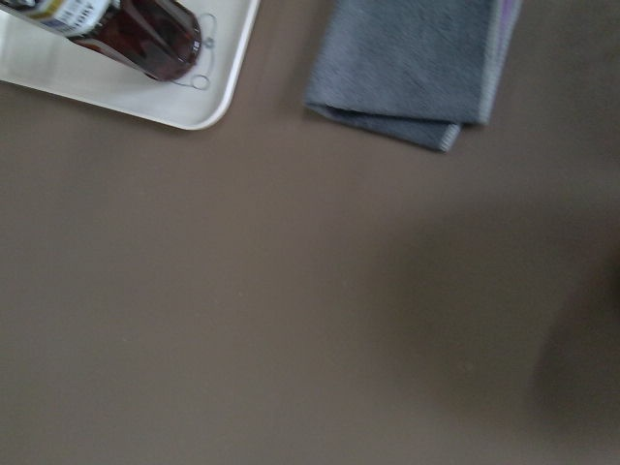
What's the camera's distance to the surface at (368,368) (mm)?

~327 millimetres

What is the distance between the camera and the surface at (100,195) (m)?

~0.426 metres

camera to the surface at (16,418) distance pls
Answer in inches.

~18.3 inches

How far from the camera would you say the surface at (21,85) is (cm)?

~45.4 centimetres

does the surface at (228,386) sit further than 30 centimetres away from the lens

Yes

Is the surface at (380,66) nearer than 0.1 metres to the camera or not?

No

